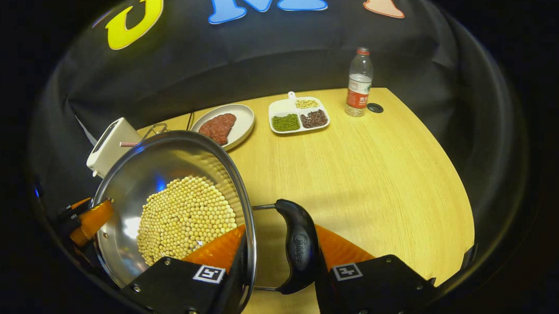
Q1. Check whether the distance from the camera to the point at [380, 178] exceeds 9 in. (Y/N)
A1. Y

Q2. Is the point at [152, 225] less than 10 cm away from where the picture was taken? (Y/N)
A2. N

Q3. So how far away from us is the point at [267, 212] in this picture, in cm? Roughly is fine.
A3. About 29 cm from the camera.

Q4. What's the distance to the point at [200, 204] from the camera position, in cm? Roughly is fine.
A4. The camera is 18 cm from the point at [200, 204].

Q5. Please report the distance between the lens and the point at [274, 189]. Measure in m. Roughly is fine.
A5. 0.33 m, roughly.

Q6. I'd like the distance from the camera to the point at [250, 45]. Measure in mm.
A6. Somewhere near 379 mm.

